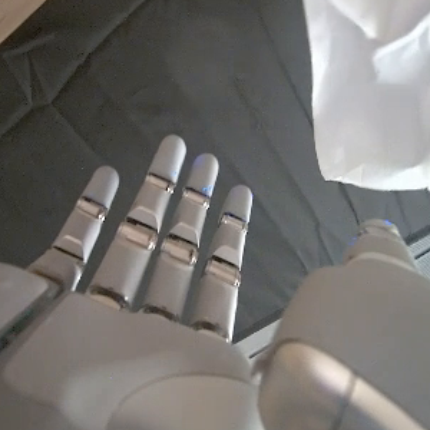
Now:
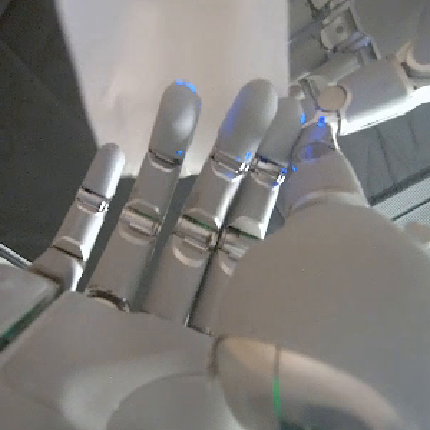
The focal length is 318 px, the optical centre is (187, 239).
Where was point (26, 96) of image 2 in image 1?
[72, 159]
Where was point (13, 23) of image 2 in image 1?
[69, 97]
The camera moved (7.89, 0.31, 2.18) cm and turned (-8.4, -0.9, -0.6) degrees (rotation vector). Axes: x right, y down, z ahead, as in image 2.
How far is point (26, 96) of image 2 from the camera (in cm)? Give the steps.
Same point in image 1: (72, 159)
Lens distortion: small, but non-square pixels can throw off triangulation
Depth ≈ 57.6 cm
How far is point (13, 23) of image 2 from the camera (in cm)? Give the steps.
Same point in image 1: (69, 97)
Lens distortion: small, but non-square pixels can throw off triangulation
Depth ≈ 50.9 cm
